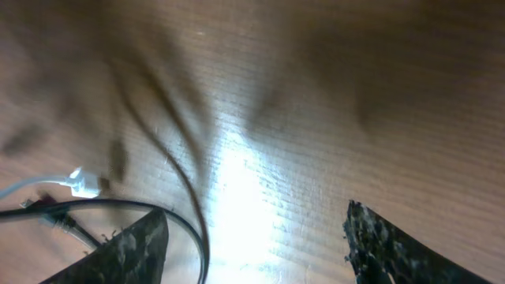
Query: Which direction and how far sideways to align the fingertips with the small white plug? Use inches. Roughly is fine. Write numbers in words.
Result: left: five inches
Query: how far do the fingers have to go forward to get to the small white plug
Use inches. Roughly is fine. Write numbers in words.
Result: three inches
